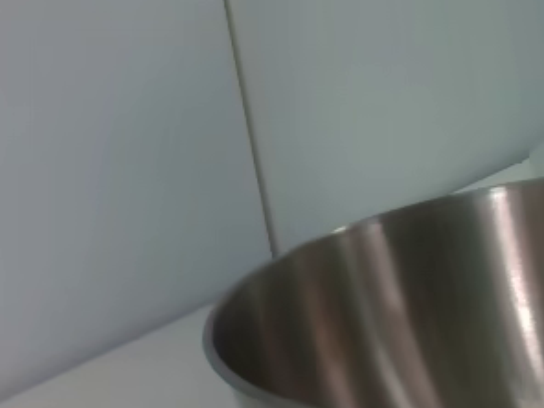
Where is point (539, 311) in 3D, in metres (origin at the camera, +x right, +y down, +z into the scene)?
(0.094, 0.038, 0.396)

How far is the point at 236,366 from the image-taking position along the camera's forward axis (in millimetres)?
309

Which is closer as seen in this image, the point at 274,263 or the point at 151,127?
the point at 274,263

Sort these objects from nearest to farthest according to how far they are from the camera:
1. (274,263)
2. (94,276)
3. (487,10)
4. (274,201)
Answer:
(274,263), (94,276), (274,201), (487,10)

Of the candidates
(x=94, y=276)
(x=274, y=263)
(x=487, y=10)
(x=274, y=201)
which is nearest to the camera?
(x=274, y=263)

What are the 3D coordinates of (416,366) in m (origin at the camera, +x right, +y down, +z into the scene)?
(0.049, 0.055, 0.384)

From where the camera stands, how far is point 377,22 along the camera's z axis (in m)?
0.775

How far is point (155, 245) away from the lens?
653 millimetres

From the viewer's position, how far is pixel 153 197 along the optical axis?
2.133ft

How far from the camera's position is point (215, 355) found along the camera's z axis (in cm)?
28.5

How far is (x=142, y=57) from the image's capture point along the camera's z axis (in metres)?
0.641

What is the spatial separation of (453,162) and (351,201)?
4.50 inches

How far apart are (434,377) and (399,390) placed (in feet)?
0.049

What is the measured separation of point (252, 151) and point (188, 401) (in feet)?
0.709

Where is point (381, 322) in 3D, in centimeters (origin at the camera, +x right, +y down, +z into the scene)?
(3.7, 4.0, 38.4)

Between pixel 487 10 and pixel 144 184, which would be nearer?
pixel 144 184

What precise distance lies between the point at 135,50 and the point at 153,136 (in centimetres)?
5.1

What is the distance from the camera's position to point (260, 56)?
702 millimetres

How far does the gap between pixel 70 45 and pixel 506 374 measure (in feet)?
1.063

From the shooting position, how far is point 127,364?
0.597 meters

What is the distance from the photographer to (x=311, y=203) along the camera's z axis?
2.422 ft

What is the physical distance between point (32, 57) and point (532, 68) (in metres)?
0.461
